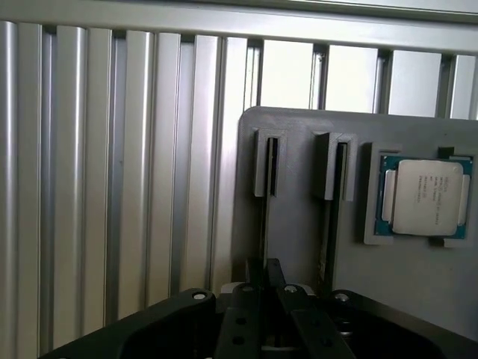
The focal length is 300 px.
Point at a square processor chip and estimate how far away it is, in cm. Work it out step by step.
Position in the image: (422, 192)
Opposite edges: (378, 194), (466, 199)
Size in the image = √((466 - 378)² + (199 - 194)²) = 88 px
Actual size ≈ 5.1 cm
Depth = focal length · actual size / size in the image = 300 · 5.1 / 88 = 17.4 cm
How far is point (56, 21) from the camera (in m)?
0.168
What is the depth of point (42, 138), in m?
0.174
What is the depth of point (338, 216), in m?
0.150
